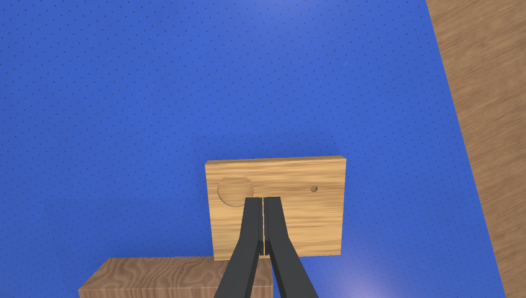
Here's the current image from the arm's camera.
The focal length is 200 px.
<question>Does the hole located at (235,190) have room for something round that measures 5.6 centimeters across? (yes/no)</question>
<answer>no</answer>
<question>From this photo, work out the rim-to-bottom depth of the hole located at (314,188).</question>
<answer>0.5 centimeters</answer>
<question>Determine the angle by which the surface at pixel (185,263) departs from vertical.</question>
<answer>0°</answer>
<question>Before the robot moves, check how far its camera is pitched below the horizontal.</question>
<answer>78°</answer>
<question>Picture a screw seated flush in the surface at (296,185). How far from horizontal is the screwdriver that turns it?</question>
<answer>90°</answer>
